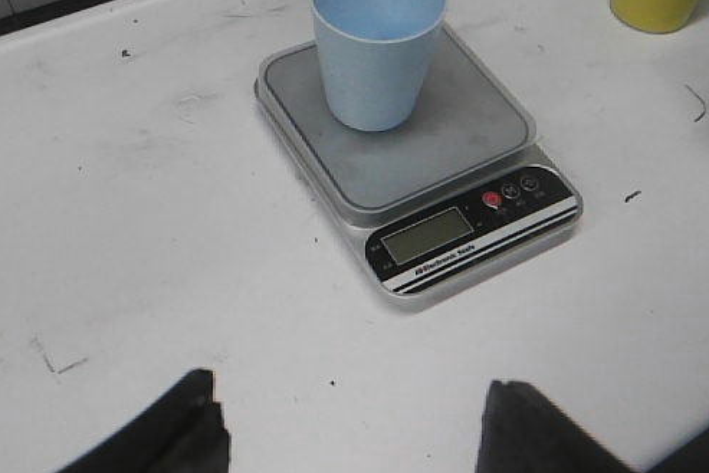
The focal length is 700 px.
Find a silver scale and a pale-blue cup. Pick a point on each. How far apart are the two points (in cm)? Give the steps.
Silver scale: at (443, 200), depth ~ 44.0 cm
Pale-blue cup: at (376, 0), depth ~ 42.5 cm
Difference in the image plane ~ 12.6 cm
Depth difference = 44.0 - 42.5 = 1.5 cm
Straight-line distance = sqrt(difference in the image plane**2 + depth difference**2) = sqrt(12.6**2 + 1.5**2) = 12.7 cm
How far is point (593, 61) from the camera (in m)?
0.543
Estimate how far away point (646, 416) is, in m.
0.392
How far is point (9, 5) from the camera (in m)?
0.525
